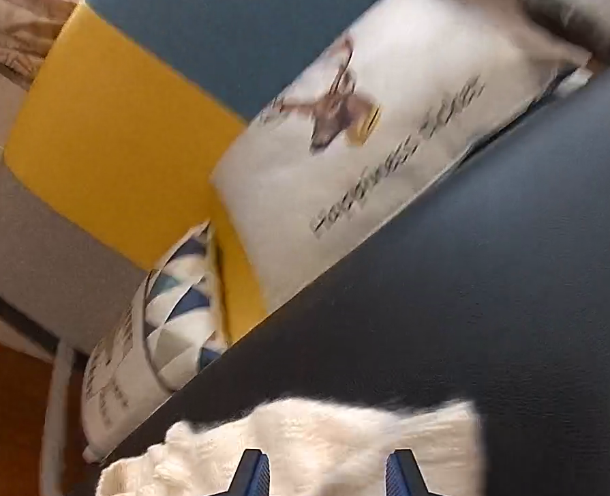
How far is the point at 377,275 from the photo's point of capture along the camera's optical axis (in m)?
0.245

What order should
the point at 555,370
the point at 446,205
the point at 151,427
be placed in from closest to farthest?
the point at 555,370
the point at 446,205
the point at 151,427

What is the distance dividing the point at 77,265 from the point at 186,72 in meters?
0.484

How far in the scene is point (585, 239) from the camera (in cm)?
15.9

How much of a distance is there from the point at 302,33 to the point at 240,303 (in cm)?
47.0

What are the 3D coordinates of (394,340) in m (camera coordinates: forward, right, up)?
(0.210, 0.046, -0.047)

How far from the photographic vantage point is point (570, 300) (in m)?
0.152

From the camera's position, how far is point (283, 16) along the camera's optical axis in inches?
24.57

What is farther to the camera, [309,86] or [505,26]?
[309,86]

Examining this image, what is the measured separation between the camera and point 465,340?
18.0cm

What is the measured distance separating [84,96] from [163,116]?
168 millimetres

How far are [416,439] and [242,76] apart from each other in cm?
66.1

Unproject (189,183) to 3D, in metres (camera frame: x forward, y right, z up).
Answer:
(0.771, -0.215, 0.127)

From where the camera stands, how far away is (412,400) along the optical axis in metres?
0.183

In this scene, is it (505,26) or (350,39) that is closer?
(505,26)

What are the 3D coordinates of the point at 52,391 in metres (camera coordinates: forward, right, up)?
(0.864, -0.638, -0.321)

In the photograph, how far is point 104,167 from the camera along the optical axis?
74.4 cm

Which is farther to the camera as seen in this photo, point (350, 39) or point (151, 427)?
point (350, 39)

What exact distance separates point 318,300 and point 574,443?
0.592 ft

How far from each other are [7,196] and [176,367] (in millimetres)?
575

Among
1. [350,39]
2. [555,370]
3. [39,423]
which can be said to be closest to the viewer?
[555,370]

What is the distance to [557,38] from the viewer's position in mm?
403

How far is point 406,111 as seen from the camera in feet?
1.571
